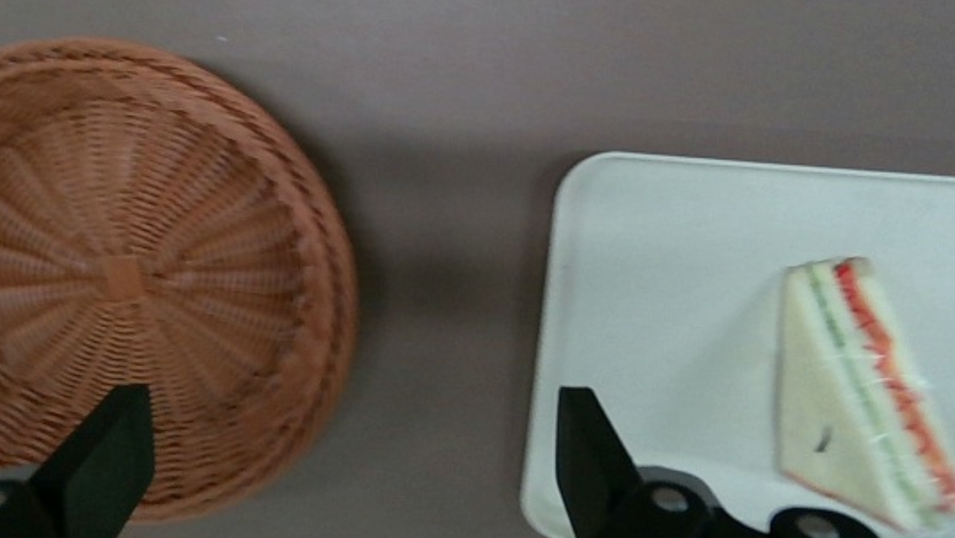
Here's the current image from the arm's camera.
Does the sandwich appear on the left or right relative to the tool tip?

Right.

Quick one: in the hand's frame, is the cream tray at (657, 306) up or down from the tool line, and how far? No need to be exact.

Down by 8 centimetres.

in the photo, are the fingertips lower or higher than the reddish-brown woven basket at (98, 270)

Lower.

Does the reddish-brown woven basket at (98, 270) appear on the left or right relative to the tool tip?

Left.

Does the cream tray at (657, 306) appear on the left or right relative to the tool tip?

Right.

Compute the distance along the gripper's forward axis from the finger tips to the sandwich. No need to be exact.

20 centimetres.

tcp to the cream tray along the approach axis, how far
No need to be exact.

26 centimetres.

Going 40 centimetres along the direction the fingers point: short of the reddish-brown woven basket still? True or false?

False.

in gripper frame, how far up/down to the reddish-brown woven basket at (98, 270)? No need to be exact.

Down by 5 centimetres.

